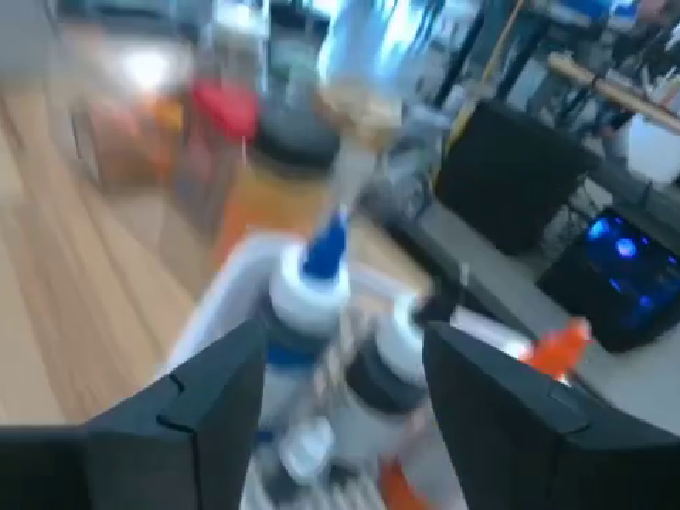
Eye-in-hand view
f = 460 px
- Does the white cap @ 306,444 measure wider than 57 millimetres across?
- Nope.
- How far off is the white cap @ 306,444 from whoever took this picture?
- 182 millimetres.
